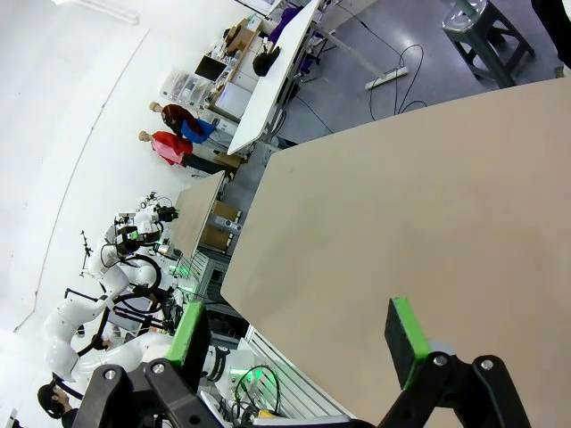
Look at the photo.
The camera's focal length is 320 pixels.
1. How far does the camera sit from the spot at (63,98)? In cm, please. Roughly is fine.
408 centimetres
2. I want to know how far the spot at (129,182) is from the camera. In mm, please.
4830 millimetres
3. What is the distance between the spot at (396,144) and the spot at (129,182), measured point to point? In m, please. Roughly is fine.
5.04 metres
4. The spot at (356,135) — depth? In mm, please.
793 millimetres
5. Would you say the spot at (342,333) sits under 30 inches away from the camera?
Yes
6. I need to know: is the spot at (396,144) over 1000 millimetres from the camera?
No
